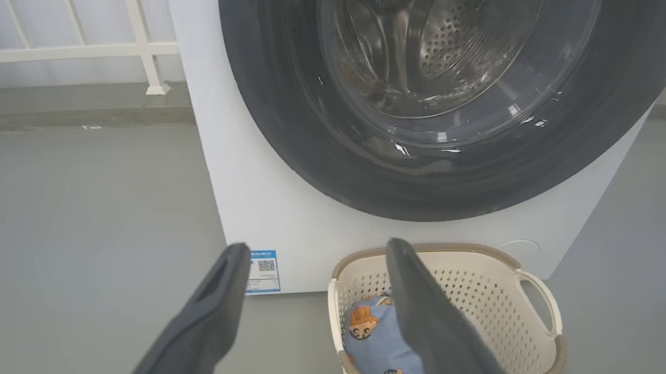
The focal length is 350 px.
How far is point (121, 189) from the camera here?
2.677ft

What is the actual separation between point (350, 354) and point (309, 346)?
83 mm

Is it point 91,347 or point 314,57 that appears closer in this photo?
point 314,57

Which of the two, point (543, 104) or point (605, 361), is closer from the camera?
point (543, 104)

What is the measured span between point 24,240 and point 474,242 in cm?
86.5

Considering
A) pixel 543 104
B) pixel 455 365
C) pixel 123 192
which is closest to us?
pixel 455 365

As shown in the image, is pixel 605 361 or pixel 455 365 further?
pixel 605 361

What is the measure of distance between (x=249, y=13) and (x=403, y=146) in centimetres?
23.3

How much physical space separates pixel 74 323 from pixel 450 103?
67.4 centimetres

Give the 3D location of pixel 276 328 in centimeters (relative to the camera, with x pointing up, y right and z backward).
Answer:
(-23.0, -9.2, -56.0)

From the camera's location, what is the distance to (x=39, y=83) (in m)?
1.049

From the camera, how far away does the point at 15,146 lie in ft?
3.117

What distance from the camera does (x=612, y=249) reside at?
0.717 metres

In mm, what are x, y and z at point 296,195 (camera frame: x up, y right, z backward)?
(-12, -50, -468)

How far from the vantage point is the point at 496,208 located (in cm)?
46.1

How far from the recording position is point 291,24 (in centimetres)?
33.6

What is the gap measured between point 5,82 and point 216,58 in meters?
1.137

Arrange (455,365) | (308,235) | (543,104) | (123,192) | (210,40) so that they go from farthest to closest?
(123,192) → (308,235) → (543,104) → (210,40) → (455,365)

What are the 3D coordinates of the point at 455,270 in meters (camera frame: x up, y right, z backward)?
(-0.135, 0.195, -0.561)

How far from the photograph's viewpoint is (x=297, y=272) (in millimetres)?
564

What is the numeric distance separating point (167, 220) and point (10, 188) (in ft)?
1.439

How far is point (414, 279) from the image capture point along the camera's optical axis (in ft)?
0.285

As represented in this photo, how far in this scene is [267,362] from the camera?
0.516 metres
